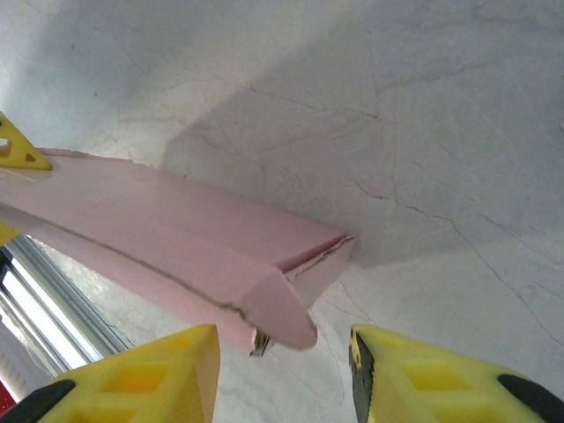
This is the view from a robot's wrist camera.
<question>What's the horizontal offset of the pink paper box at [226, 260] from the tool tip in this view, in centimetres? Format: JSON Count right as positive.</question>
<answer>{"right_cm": -2.0}</answer>
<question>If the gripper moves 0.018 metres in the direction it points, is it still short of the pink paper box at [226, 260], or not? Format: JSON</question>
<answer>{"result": true}</answer>
